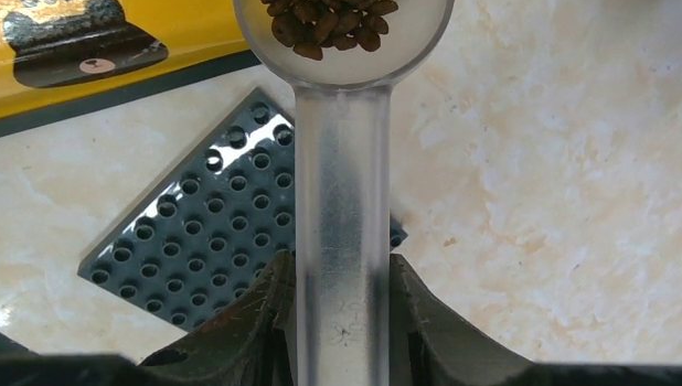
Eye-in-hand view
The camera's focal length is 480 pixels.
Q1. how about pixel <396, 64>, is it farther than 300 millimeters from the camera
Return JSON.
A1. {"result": false}

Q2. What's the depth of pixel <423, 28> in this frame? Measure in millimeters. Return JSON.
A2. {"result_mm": 112}

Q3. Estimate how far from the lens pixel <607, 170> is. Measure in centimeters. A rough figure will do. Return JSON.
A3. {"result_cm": 33}

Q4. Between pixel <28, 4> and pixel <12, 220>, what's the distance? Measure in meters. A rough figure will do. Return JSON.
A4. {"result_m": 0.12}

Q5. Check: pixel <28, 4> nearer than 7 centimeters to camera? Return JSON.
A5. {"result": false}

